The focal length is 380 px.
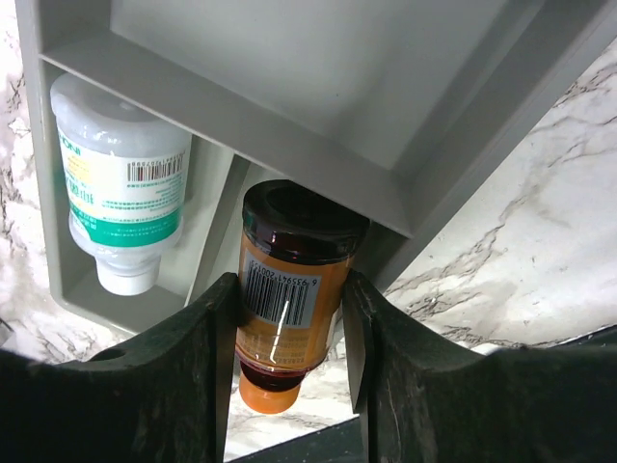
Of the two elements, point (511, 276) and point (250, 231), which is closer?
point (250, 231)

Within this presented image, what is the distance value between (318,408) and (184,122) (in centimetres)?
24.7

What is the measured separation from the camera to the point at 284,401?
162 millimetres

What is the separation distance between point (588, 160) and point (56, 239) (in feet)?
0.727

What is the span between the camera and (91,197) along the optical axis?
0.435ft

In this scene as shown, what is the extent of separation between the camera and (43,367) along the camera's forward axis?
4.0 cm

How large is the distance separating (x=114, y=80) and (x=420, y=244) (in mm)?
113

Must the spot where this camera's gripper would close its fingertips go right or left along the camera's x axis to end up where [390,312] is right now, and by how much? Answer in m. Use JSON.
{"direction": "right", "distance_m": 0.028}

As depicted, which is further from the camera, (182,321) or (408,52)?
(408,52)

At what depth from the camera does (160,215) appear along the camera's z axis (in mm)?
148

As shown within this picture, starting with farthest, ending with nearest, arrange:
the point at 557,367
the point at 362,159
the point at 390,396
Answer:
1. the point at 362,159
2. the point at 390,396
3. the point at 557,367

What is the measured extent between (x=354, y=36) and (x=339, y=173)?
0.045 metres

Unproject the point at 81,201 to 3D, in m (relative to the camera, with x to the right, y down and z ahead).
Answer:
(-0.083, -0.012, 0.136)

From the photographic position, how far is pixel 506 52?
11.8cm

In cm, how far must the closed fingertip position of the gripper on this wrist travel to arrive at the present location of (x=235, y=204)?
5.4

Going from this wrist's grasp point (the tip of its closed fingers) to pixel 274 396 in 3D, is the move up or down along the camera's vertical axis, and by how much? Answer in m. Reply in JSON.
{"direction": "down", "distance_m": 0.050}

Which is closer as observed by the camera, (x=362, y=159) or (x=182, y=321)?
(x=182, y=321)

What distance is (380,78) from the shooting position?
131 mm

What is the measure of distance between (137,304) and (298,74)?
16.3 cm

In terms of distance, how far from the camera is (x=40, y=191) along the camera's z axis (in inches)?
6.07

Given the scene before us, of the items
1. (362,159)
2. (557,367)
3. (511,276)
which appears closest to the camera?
(557,367)

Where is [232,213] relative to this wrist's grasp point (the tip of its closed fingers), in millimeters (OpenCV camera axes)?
(-31, -28, 36)

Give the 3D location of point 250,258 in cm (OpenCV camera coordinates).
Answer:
(-2.0, 0.8, 12.6)

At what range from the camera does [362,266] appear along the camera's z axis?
158 mm

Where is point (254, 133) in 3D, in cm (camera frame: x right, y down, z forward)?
(-1.9, -3.4, 13.1)

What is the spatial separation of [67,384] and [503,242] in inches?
6.42

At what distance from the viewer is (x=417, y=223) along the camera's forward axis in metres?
0.126
